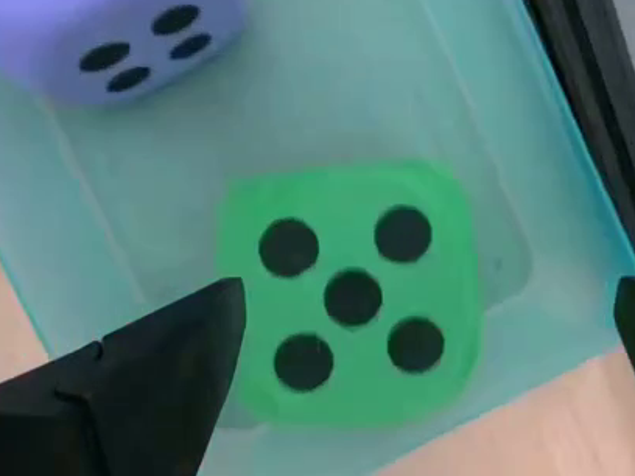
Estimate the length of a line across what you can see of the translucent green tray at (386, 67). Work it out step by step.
Physical size ≈ 24.3 cm
Edges: (2, 262), (533, 33)
Size in pixels = √((533 − 2)² + (262 − 33)²) = 578 px
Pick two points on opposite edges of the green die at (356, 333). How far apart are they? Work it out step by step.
Physical size ≈ 7.4 cm
Edges: (334, 168), (369, 425)
Size in pixels = √((369 − 334)² + (425 − 168)²) = 259 px
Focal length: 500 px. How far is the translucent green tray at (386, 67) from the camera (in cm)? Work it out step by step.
Depth = focal length × physical size / size in pixels = 500 × 24.3 / 578 = 21.0 cm
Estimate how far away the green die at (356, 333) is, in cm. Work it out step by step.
Depth = focal length × physical size / size in pixels = 500 × 7.4 / 259 = 14.3 cm
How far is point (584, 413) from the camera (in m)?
0.237
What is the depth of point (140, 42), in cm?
15.5
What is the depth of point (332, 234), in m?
0.141
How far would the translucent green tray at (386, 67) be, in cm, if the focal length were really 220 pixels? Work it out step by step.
Depth = focal length × physical size / size in pixels = 220 × 24.3 / 578 = 9.2 cm
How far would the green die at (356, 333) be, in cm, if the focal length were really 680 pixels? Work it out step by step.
Depth = focal length × physical size / size in pixels = 680 × 7.4 / 259 = 19.4 cm
